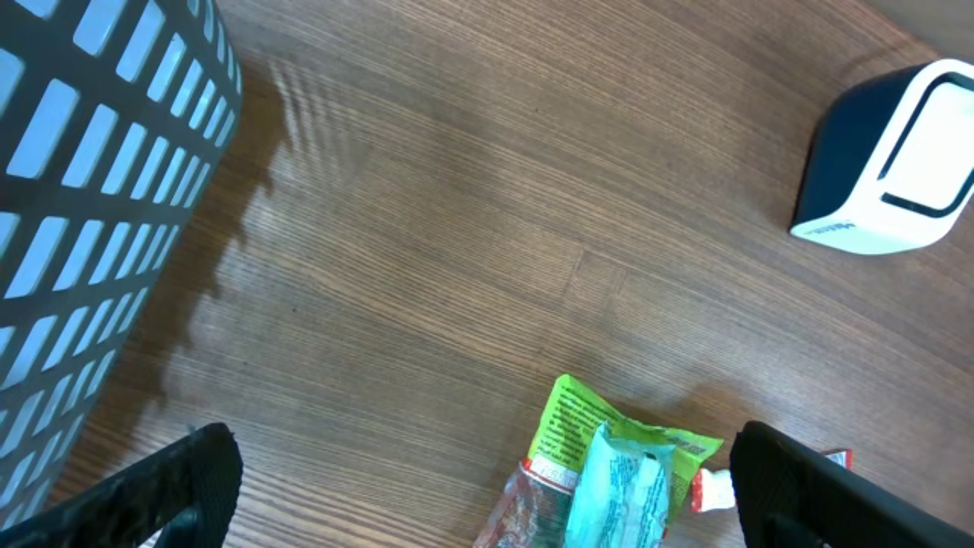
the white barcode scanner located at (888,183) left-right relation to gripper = right
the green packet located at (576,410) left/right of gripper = right
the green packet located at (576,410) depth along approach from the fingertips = 19.1 centimetres
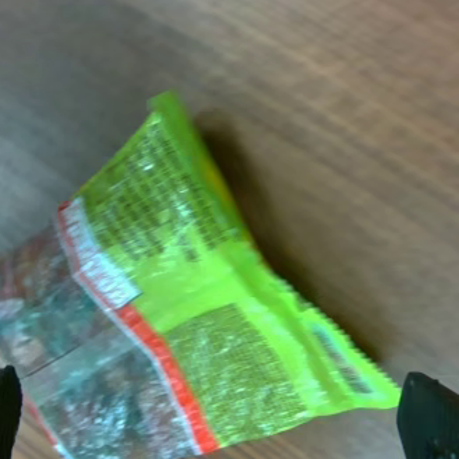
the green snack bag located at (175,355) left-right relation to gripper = left
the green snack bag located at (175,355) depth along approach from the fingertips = 7.3 centimetres
